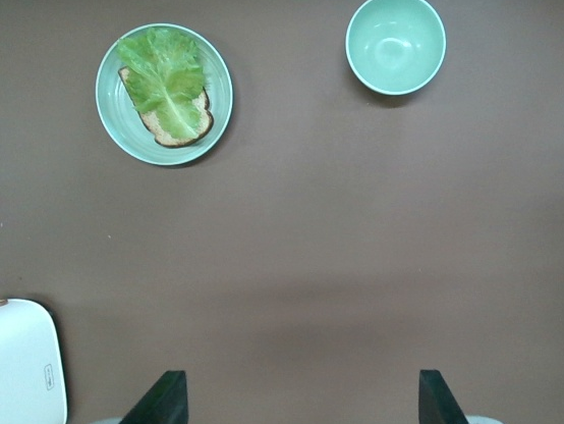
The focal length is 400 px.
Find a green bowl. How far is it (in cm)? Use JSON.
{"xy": [394, 34], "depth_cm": 56.0}
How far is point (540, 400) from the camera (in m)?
0.630
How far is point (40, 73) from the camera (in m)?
0.588
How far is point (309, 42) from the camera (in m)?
0.580
